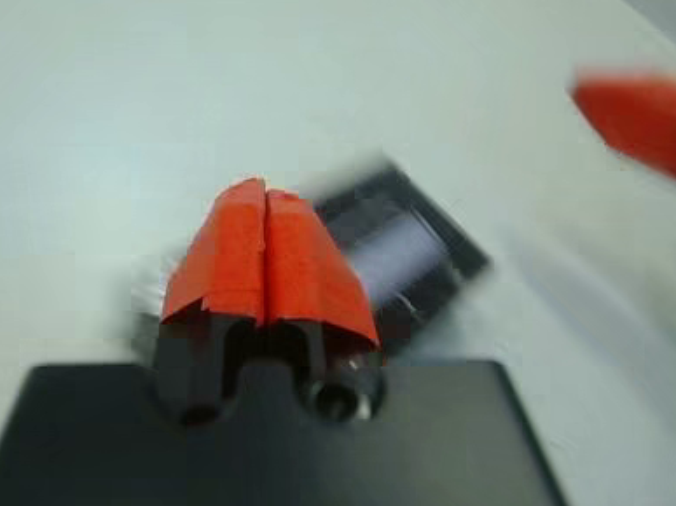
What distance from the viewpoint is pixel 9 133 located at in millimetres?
168

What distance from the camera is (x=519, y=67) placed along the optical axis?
444mm

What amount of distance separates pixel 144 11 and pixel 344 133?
117 mm

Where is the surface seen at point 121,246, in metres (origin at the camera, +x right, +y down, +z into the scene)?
(-0.071, -0.002, 0.166)

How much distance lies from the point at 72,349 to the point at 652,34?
0.702 meters

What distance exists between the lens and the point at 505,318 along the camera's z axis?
242 mm

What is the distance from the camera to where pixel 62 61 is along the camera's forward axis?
0.200 metres

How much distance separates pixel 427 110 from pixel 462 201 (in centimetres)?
7.5

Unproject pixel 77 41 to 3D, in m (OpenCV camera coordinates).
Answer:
(-0.112, -0.092, 0.213)

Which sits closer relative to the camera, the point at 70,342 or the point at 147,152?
the point at 70,342

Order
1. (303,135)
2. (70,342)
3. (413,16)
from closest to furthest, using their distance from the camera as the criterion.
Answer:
(70,342) → (303,135) → (413,16)

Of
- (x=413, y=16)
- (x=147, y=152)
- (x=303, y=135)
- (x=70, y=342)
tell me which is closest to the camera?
(x=70, y=342)

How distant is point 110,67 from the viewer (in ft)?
0.699

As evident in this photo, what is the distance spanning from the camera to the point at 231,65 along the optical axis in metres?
0.257

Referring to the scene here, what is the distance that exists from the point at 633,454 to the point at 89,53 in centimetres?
27.7

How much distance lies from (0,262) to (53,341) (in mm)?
30

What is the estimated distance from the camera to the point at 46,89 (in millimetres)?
188

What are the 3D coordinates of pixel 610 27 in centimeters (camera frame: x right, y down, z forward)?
(28.3, -23.8, 59.1)

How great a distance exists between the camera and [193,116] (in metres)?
0.221

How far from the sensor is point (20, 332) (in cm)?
13.4

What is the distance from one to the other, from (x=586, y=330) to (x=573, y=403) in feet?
0.160

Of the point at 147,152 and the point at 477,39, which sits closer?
the point at 147,152

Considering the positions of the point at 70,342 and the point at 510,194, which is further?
the point at 510,194
